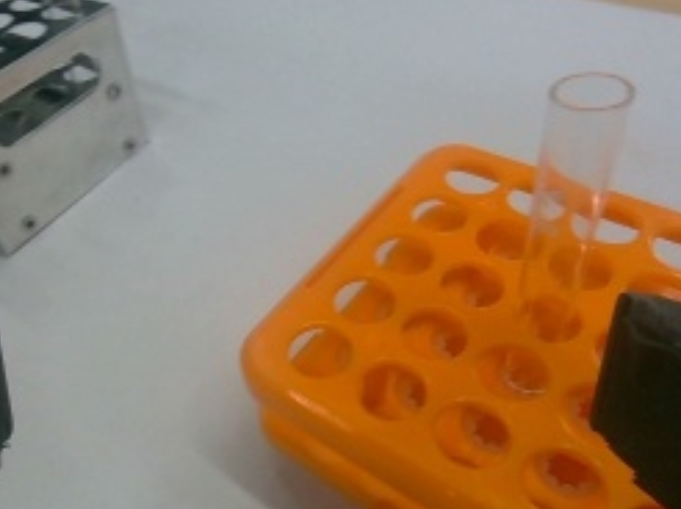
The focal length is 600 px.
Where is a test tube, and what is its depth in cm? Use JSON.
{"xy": [588, 100], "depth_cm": 12.1}
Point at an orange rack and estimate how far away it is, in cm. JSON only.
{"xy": [422, 399], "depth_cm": 15.5}
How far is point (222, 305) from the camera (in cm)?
24.6
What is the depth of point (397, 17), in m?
0.383
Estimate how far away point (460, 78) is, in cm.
33.1
